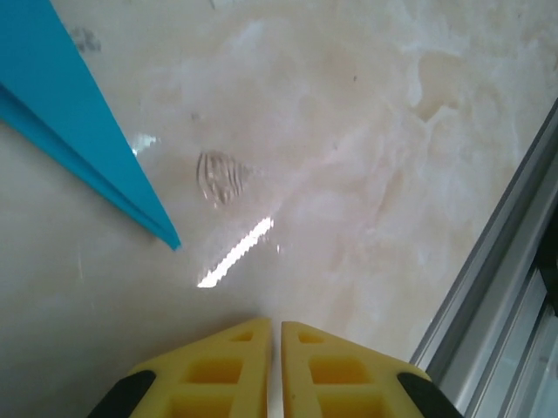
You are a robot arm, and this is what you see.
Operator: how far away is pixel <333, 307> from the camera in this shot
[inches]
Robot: about 4.4 inches
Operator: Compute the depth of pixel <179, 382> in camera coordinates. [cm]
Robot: about 6.1 centimeters
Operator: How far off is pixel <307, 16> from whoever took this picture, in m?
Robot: about 0.107 meters
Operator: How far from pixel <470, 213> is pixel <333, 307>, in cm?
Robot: about 9.5 centimeters
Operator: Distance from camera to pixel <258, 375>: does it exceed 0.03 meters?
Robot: yes
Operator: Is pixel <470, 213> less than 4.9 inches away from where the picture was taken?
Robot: no
